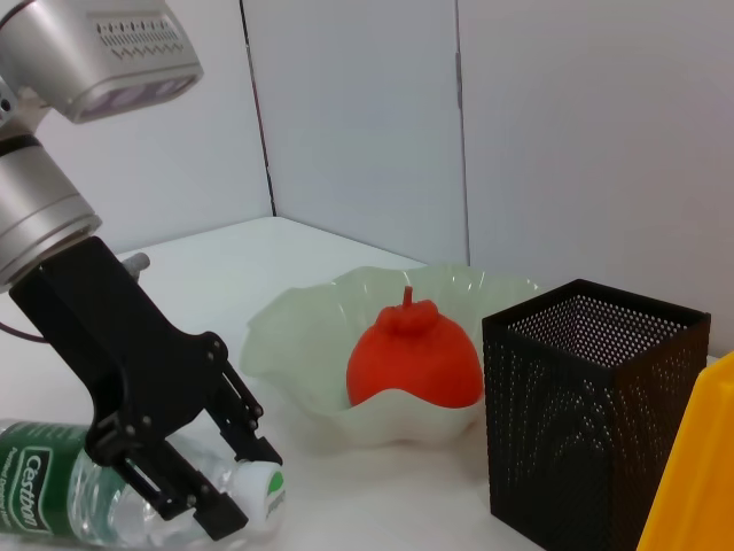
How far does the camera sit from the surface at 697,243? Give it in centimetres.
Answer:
About 47.4 cm
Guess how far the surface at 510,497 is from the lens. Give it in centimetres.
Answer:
About 34.4 cm
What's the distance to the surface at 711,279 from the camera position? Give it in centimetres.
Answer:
About 47.5 cm
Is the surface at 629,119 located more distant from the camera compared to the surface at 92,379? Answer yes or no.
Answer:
Yes
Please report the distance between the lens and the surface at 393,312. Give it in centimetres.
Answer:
About 44.2 cm
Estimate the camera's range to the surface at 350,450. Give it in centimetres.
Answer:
About 43.0 cm
